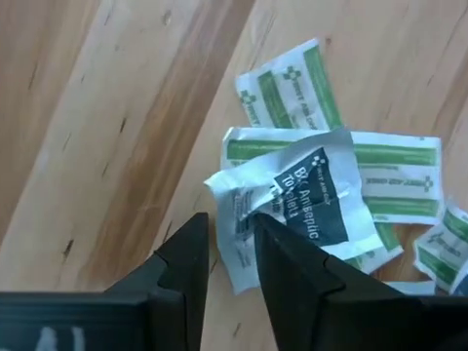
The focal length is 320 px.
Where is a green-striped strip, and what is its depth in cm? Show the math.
Pixel: (274, 102)
Opposite edges: (263, 74), (284, 128)
Size in the image = sqrt((284 - 263)^2 + (128 - 74)^2) = 58 px
Real size: about 1.9 cm
Distance = focal length * real size / size in the image = 320 * 1.9 / 58 = 10.5 cm
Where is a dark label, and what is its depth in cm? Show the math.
Pixel: (310, 205)
Opposite edges: (282, 207), (337, 193)
Size in the image = sqrt((337 - 282)^2 + (207 - 193)^2) = 57 px
Real size: about 2.0 cm
Distance = focal length * real size / size in the image = 320 * 2.0 / 57 = 11.2 cm
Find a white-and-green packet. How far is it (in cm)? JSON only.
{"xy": [399, 159], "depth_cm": 11.7}
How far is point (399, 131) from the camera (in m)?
0.120
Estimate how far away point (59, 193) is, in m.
0.098
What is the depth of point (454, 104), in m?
0.125
